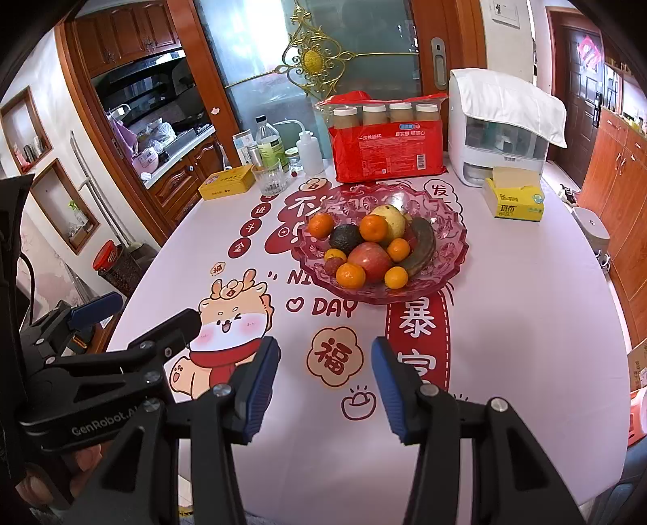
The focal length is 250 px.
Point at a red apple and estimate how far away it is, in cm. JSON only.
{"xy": [369, 256], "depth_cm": 35.7}
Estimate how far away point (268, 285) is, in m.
0.444
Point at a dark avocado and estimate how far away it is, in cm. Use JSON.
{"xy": [344, 238], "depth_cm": 39.5}
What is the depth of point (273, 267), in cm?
47.0
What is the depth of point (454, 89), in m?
0.368
